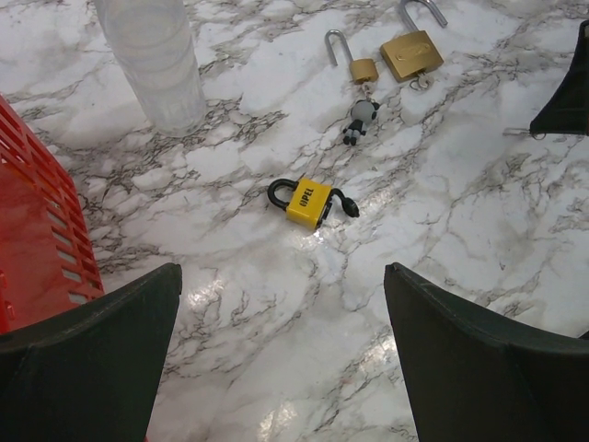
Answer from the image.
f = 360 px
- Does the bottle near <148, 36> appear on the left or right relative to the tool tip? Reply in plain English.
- The answer is left.
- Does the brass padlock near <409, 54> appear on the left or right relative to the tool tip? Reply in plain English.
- The answer is right.
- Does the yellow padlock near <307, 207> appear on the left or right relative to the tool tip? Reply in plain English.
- The answer is right.
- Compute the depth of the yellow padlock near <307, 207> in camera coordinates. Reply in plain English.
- I'd estimate 36.5 centimetres.
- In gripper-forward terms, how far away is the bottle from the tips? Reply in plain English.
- 18.7 centimetres forward.
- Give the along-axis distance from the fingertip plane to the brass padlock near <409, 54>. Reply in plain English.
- About 36.2 centimetres along the axis.
